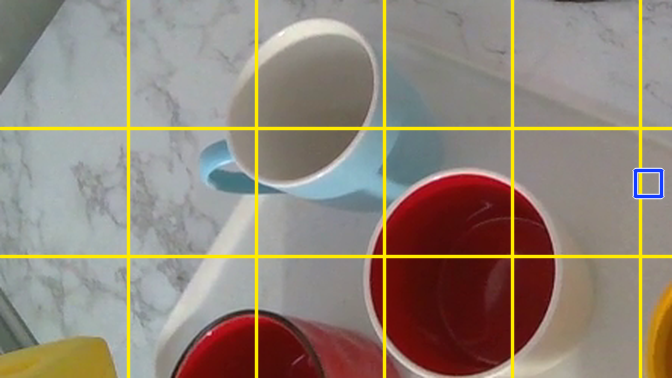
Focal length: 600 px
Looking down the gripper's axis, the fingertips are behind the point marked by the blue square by 7 in.
